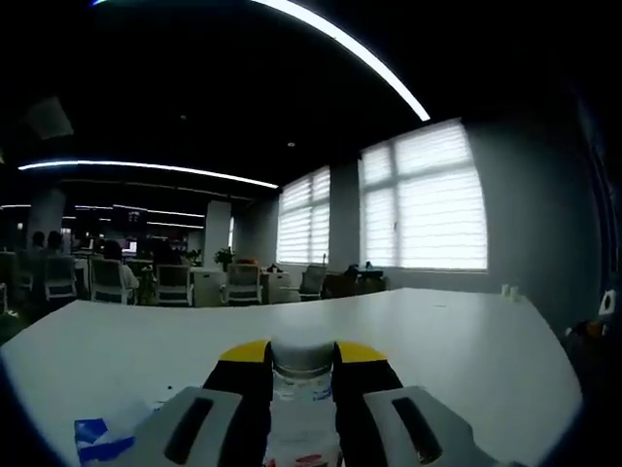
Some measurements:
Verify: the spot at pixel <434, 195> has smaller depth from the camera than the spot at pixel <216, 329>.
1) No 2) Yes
1) No
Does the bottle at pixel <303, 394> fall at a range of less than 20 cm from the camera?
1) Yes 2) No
1) Yes
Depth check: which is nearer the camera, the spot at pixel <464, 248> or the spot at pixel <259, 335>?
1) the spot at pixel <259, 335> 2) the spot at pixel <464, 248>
1) the spot at pixel <259, 335>
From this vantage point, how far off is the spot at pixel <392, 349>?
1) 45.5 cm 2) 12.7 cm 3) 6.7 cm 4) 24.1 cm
1) 45.5 cm
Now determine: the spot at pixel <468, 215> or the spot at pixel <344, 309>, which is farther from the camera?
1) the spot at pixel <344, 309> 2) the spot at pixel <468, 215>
2) the spot at pixel <468, 215>
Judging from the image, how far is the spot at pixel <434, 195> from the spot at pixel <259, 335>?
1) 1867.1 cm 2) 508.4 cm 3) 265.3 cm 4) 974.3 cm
3) 265.3 cm
